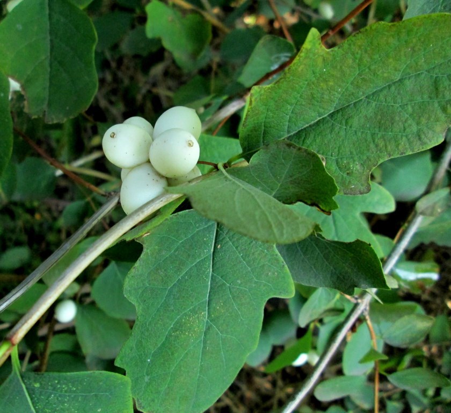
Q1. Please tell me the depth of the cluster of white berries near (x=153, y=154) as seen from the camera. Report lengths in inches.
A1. 5.4 inches

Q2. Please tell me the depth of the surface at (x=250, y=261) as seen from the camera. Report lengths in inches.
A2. 5.8 inches

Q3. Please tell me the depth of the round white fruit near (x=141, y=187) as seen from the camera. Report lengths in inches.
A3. 5.5 inches

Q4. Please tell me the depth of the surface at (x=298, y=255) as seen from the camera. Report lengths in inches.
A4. 6.2 inches

